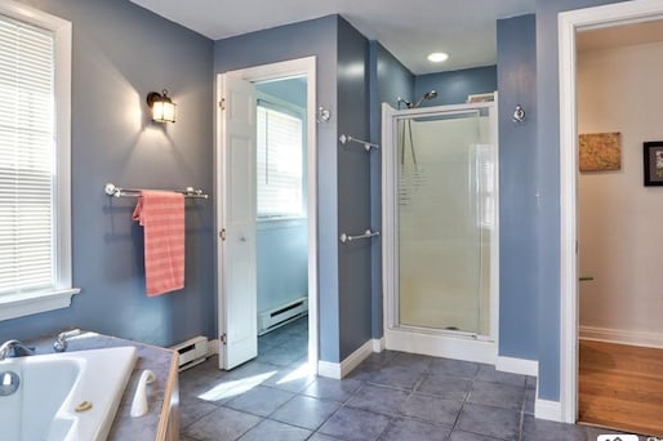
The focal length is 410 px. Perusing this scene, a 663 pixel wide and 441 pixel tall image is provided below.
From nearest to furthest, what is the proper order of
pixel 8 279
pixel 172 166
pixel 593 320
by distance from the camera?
pixel 8 279
pixel 172 166
pixel 593 320

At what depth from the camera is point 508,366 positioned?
2903 mm

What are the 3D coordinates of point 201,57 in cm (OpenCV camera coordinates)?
(-97, -123, 309)

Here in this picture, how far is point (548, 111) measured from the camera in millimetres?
2146

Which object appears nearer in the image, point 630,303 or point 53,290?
point 53,290

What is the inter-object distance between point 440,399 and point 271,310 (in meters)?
1.96

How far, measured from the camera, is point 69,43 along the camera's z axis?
7.24ft

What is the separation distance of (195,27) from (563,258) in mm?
2836

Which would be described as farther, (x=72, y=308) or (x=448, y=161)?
(x=448, y=161)

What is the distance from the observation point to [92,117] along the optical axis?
7.68ft

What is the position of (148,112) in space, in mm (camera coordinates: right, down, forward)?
(-1167, -695, 2670)

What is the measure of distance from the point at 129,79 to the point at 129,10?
42 centimetres

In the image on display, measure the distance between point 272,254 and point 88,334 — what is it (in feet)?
6.72

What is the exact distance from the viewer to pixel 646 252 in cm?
325

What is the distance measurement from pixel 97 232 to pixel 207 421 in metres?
1.21

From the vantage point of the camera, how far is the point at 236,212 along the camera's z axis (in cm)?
313

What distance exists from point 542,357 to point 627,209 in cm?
186

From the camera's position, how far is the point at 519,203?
2.83m

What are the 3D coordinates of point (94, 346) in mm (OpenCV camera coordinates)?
(-1076, 570, 1961)

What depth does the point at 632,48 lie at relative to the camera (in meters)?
3.19

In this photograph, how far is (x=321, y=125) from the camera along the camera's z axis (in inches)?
111

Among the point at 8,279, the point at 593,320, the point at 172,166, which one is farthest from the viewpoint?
the point at 593,320

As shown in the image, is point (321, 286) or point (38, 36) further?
point (321, 286)
